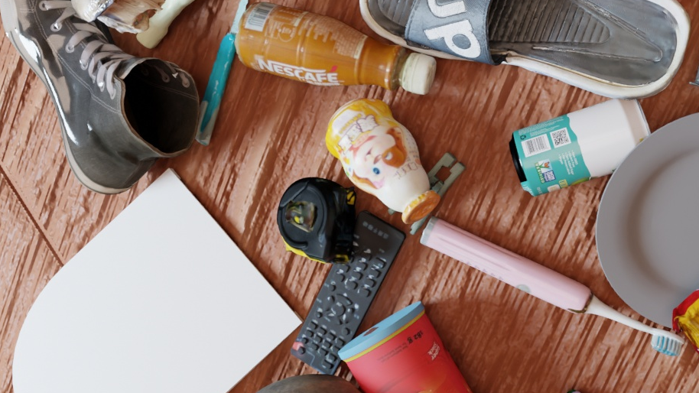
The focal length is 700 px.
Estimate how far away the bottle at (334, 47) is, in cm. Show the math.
Edge pixels: (232, 28), (434, 78)
Real span ≈ 17.5 cm
Span in pixels = √((434 - 232)² + (78 - 28)²) = 208 px
Depth = focal length · real span / span in pixels = 700 · 17.5 / 208 = 58.9 cm
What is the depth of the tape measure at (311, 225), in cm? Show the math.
Edge pixels: (316, 177), (316, 261)
Real span ≈ 7.2 cm
Span in pixels = 261 - 177 = 84 px
Depth = focal length · real span / span in pixels = 700 · 7.2 / 84 = 60.0 cm
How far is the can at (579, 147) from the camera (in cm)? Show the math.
Edge pixels: (514, 166), (647, 123)
Real span ≈ 10.9 cm
Span in pixels = √((647 - 514)² + (166 - 123)²) = 140 px
Depth = focal length · real span / span in pixels = 700 · 10.9 / 140 = 54.5 cm
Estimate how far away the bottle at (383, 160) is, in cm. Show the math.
Edge pixels: (340, 107), (427, 215)
Real span ≈ 11.4 cm
Span in pixels = √((427 - 340)² + (215 - 107)²) = 139 px
Depth = focal length · real span / span in pixels = 700 · 11.4 / 139 = 57.4 cm
